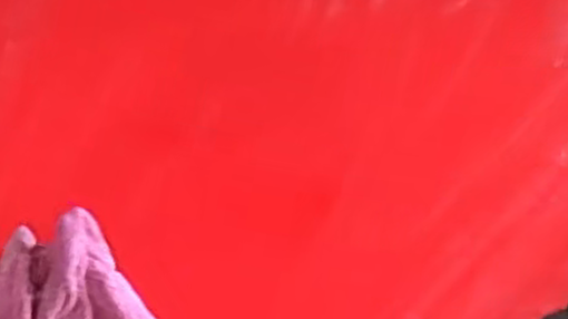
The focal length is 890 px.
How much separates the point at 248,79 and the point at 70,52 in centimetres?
14.0

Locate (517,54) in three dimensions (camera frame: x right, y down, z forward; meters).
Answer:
(0.171, -0.077, 0.670)

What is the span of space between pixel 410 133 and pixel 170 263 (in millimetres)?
193

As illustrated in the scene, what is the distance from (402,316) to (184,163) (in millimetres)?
184

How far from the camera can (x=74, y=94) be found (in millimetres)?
656

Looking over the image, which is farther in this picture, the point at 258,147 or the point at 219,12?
the point at 219,12

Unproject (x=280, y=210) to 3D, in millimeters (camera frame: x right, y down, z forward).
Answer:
(-3, 35, 606)

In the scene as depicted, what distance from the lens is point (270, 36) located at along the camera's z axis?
685mm

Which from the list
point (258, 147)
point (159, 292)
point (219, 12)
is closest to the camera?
point (159, 292)

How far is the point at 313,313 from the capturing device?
0.563 meters

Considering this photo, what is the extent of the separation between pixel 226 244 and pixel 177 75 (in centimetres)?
14.8

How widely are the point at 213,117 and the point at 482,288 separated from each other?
223mm

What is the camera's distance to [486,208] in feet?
1.982

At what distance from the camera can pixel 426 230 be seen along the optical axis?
0.596 meters

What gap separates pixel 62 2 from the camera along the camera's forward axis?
0.712 m

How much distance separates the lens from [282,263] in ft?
1.915

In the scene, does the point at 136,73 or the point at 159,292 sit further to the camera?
the point at 136,73

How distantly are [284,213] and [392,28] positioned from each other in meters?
0.177

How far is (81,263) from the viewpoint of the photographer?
518mm

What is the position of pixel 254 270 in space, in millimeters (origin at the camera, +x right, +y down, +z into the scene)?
(-19, 73, 580)

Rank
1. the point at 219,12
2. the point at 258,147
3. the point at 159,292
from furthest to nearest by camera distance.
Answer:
the point at 219,12 > the point at 258,147 > the point at 159,292

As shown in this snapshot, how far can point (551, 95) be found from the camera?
0.650 m

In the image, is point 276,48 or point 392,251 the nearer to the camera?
point 392,251
